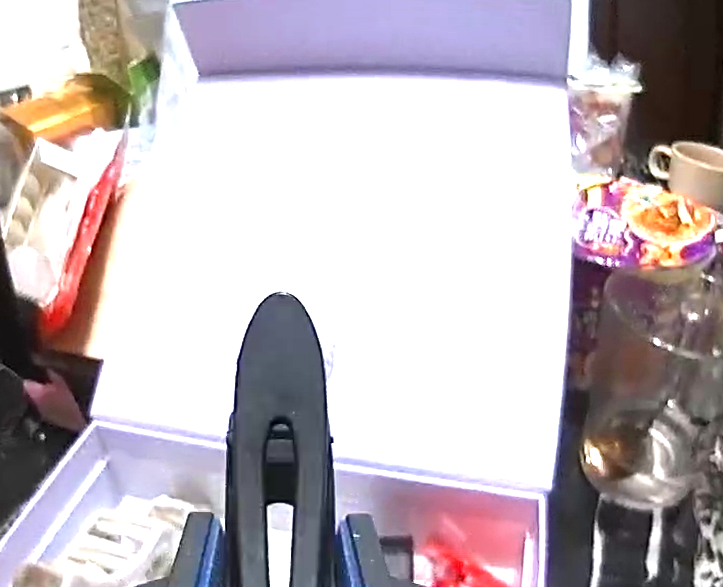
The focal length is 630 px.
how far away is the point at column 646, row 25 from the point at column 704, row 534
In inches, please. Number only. 140.4
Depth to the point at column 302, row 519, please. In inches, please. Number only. 4.1
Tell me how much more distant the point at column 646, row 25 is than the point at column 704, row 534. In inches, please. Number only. 110.5
